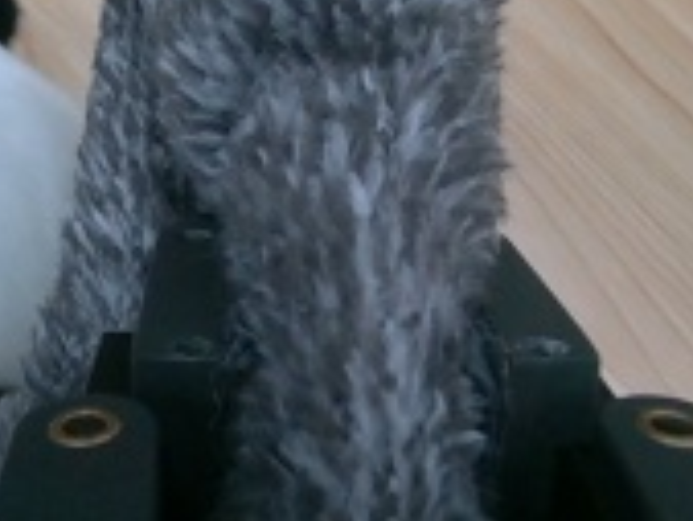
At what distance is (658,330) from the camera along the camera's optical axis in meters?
0.211

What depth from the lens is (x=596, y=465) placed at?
0.239 ft

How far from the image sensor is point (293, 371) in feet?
0.247

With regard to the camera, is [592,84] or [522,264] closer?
[522,264]

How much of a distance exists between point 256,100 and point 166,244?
0.018 metres

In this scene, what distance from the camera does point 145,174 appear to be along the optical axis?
0.315ft

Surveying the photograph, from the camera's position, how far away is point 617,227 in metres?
0.217

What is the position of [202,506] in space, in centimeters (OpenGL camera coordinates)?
(-1.2, -2.1, -7.6)

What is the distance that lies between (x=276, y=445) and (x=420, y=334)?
0.050 feet

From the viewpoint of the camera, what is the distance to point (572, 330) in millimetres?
80

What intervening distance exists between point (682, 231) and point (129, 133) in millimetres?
158

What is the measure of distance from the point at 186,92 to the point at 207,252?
0.054 ft

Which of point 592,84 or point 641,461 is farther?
point 592,84

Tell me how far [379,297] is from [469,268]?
0.011 metres

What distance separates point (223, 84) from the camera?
0.088 metres

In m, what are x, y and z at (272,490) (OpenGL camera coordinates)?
(-0.006, -0.019, -0.073)

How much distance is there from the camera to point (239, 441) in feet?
0.249

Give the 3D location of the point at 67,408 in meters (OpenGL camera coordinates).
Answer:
(-0.023, -0.012, -0.072)

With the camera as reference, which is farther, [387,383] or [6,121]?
[6,121]

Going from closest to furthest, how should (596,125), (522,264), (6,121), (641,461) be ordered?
(641,461) < (522,264) < (6,121) < (596,125)

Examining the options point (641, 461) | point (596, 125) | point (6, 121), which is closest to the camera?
point (641, 461)

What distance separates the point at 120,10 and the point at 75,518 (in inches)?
2.36

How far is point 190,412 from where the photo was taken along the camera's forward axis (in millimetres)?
75
